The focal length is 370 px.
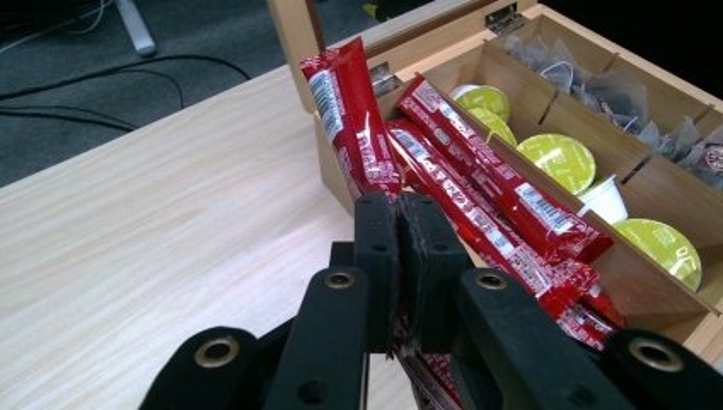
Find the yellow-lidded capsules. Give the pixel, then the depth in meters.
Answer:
(558,158), 0.254 meters

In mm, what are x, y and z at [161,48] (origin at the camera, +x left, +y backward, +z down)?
(770, -1411, -600)

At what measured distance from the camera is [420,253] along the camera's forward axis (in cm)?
8.1

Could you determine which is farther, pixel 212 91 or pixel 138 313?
pixel 212 91

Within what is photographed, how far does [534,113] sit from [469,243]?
0.474 feet

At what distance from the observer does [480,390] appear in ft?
0.221

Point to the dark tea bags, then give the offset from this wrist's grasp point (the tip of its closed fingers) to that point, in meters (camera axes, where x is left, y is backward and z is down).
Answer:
(614, 84), offset (-0.181, -0.163, -0.098)

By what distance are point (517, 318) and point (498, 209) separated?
0.162 metres

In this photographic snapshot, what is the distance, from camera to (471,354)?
72 mm

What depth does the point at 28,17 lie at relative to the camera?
147.3 centimetres

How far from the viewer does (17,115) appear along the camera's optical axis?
1.220 meters

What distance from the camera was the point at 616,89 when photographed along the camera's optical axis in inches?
10.83

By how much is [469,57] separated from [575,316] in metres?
0.197

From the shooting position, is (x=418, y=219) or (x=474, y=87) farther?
(x=474, y=87)

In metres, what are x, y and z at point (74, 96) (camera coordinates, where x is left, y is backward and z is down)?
(0.995, -1.270, -0.376)

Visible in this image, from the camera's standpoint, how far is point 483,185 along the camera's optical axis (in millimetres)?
221

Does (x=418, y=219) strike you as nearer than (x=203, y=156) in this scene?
Yes

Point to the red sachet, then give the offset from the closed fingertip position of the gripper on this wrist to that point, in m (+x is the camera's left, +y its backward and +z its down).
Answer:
(355, 128), offset (0.012, -0.017, -0.034)

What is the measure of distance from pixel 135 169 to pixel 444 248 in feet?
1.012

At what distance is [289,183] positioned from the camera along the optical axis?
0.299 meters
